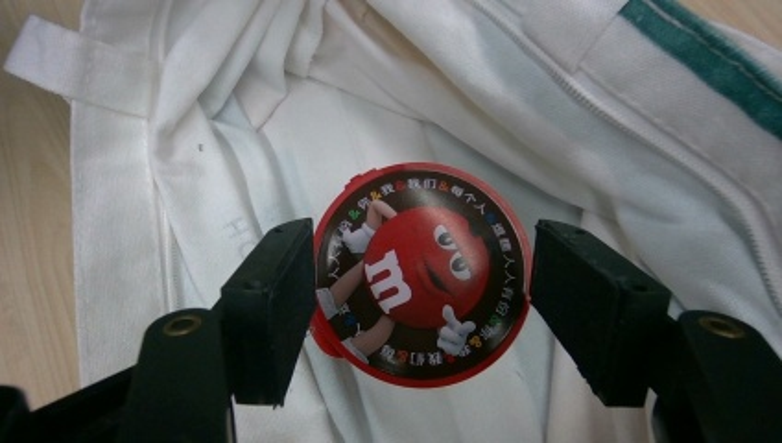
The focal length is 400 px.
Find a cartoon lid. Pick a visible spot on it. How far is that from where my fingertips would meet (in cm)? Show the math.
Where the fingertips would meet: at (422, 244), depth ≈ 11.2 cm
Cartoon lid: at (421, 246), depth ≈ 11.2 cm
Forward = object depth − fingertip depth = 11.2 − 11.2 = 0.0 cm
Right of the fingertips ≈ 0.0 cm
Down from the fingertips ≈ 0.1 cm
Total distance = √(forward² + right² + down²) = √(0.0² + 0.0² + 0.1²) = 0.1 cm
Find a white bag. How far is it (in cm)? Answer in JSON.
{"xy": [592, 102], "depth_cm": 12.3}
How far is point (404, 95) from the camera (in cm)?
18.2
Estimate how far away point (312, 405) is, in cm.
15.8
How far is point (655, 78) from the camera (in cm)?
11.0
